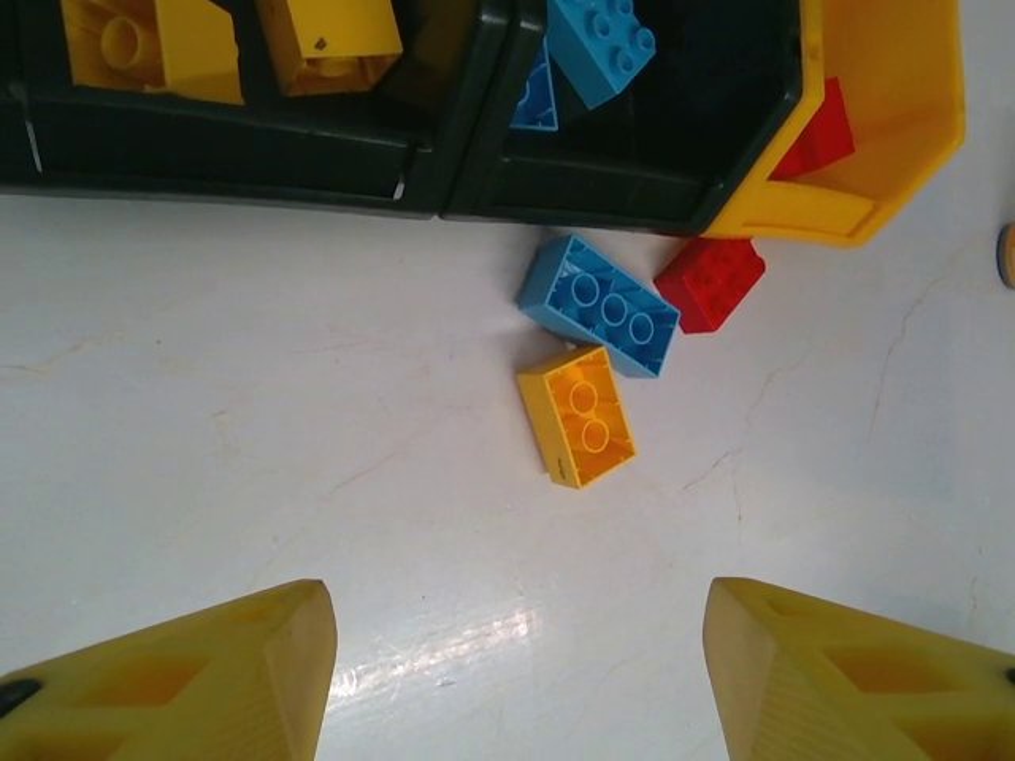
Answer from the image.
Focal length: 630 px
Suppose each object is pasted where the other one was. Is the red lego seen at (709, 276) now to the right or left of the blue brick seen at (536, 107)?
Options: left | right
left
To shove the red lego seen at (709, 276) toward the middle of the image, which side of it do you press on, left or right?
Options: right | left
right
